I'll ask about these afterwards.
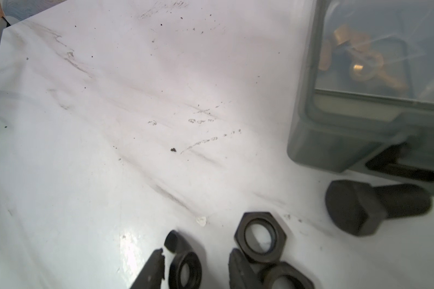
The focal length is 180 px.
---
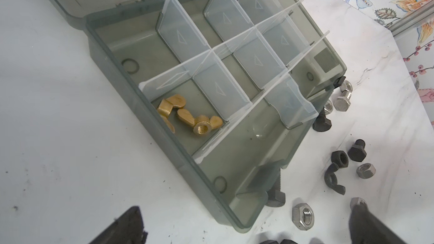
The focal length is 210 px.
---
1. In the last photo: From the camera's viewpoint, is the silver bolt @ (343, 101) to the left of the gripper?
no
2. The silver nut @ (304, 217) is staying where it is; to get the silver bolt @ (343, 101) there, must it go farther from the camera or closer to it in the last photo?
closer
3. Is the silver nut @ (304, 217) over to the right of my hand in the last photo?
yes
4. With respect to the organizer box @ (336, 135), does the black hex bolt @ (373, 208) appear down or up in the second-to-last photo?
down
